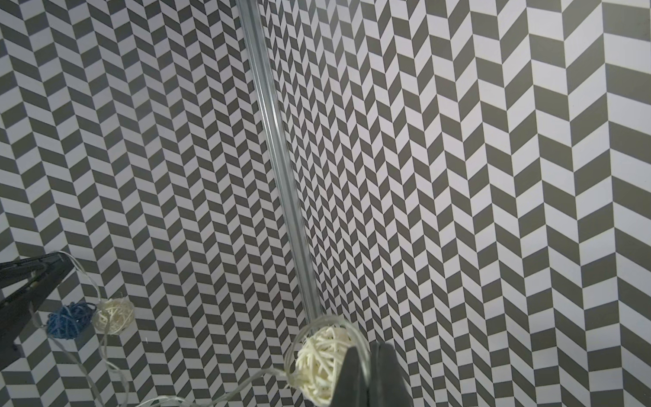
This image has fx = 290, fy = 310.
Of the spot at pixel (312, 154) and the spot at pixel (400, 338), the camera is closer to the spot at pixel (400, 338).
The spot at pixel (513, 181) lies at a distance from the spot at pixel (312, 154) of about 0.351 m.
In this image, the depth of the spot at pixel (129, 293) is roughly 0.511 m.
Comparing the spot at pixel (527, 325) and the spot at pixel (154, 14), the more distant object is the spot at pixel (154, 14).
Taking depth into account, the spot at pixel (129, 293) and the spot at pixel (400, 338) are 0.459 m apart.
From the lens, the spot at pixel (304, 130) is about 0.562 m away.
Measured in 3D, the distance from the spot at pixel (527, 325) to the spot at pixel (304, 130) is 0.439 m.
